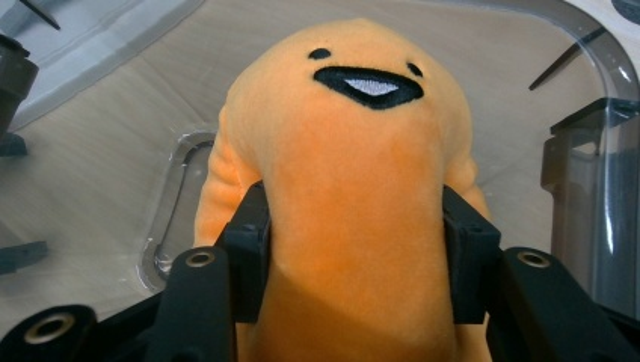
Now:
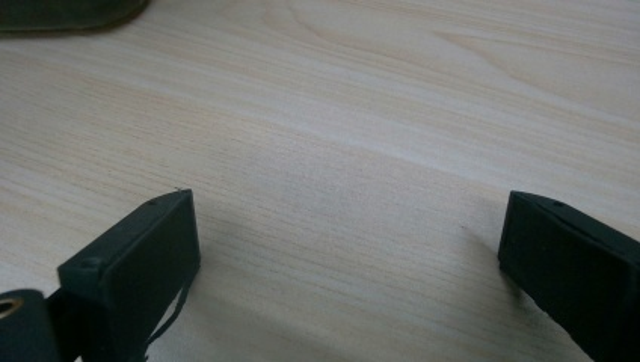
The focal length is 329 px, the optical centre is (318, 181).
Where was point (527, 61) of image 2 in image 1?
out of view
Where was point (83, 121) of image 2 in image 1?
out of view
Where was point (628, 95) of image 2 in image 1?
out of view
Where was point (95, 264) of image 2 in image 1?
on the gripper
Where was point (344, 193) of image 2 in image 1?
out of view
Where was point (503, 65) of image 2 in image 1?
out of view
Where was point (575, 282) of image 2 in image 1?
on the gripper
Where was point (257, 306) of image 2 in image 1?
out of view
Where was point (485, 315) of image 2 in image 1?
out of view
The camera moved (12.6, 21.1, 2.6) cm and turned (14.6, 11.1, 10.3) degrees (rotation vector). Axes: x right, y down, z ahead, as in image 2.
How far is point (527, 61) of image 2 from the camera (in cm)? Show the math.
In image 1: out of view, so can't triangulate
Depth ≈ 14.0 cm
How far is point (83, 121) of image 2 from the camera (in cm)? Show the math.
In image 1: out of view, so can't triangulate
Depth ≈ 12.3 cm
